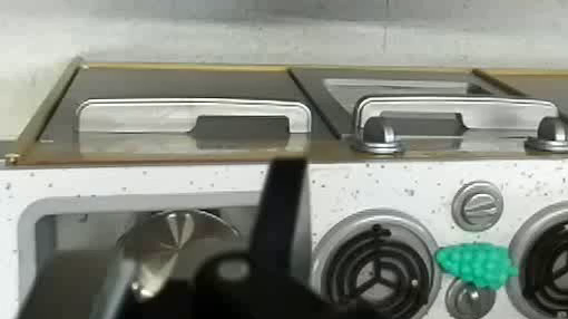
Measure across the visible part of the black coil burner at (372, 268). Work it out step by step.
Real size ≈ 10.6 cm
Opposite edges: (330, 255), (430, 286)
Apparent size = √((430 - 330)² + (286 - 255)²) = 105 px
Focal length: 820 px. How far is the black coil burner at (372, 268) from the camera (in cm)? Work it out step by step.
Depth = focal length · real size / apparent size = 820 · 10.6 / 105 = 82.8 cm
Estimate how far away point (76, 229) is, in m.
0.772
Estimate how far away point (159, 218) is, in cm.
78.1
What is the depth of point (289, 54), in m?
1.364
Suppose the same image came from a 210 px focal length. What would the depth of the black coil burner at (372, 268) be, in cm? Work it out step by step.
Depth = focal length · real size / apparent size = 210 · 10.6 / 105 = 21.2 cm
